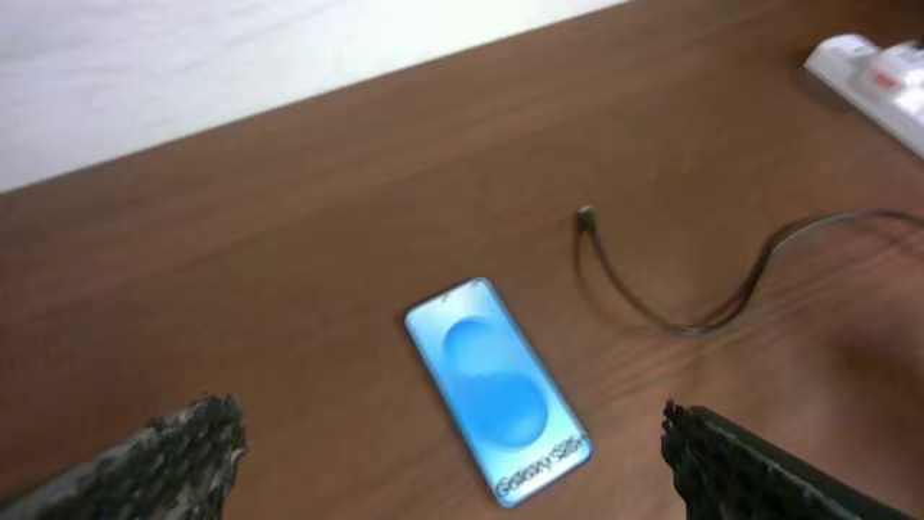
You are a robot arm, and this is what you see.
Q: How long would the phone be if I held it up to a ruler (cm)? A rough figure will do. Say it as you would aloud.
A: sixteen centimetres
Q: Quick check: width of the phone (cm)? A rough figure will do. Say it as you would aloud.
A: seven centimetres
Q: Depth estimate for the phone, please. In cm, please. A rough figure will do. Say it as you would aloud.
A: thirty-three centimetres
